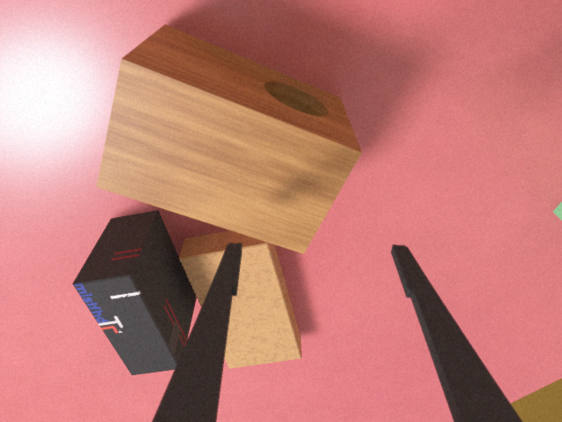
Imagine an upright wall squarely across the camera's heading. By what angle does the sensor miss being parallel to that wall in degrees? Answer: around 56 deg
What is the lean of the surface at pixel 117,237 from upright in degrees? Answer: around 0 deg
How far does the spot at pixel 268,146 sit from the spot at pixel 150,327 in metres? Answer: around 0.14 meters
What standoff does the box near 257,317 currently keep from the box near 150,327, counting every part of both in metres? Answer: around 0.01 meters
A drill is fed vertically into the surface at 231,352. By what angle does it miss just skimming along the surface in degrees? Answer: around 90 deg
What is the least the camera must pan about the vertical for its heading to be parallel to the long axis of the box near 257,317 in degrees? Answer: around 11 deg
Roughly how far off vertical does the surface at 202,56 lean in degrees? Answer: around 0 deg
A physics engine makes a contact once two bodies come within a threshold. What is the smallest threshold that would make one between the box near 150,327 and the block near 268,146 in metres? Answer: around 0.05 meters
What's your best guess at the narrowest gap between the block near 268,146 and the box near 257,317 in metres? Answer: around 0.04 meters
